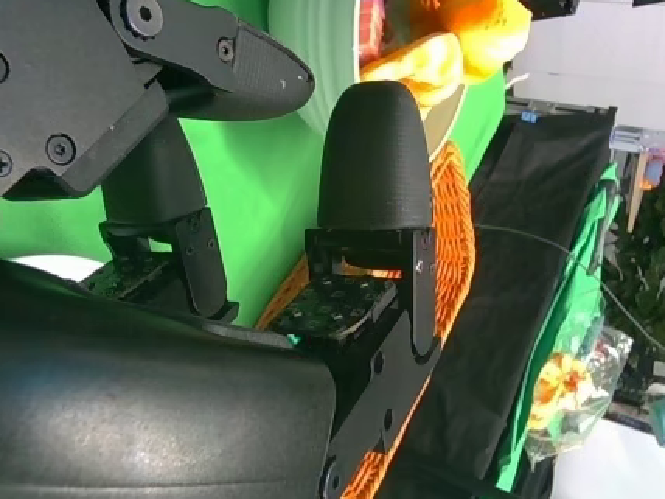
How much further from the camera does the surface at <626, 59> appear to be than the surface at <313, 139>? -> About 80.6 inches
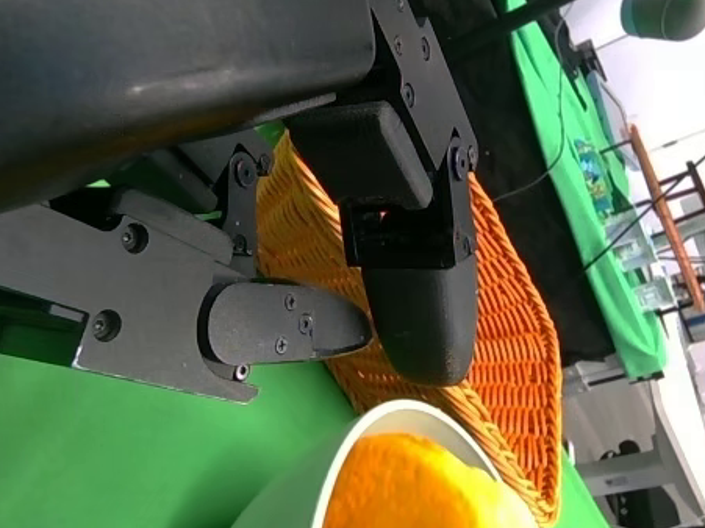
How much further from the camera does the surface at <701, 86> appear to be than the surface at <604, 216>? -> About 33.4 inches
